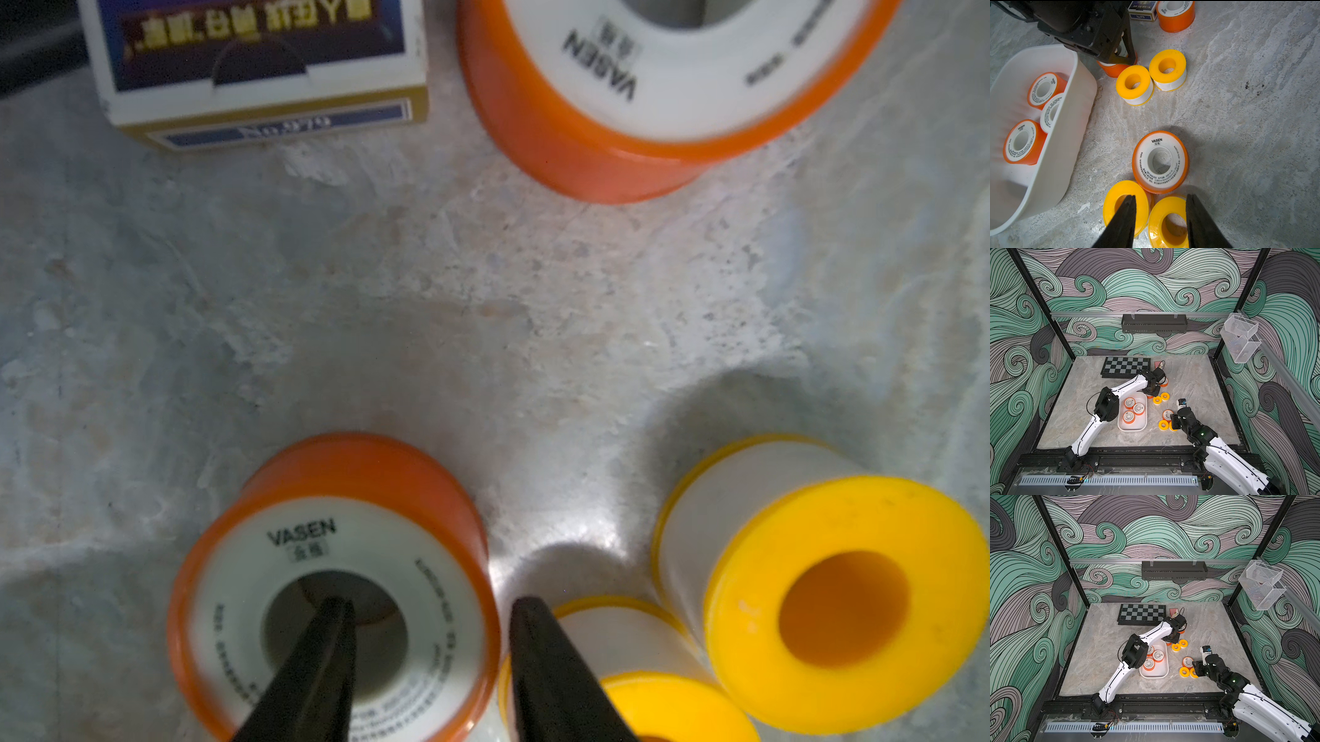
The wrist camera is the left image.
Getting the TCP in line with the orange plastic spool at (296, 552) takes 2.7 cm left and 2.3 cm up.
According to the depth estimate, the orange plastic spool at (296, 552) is 8.1 cm from the camera.
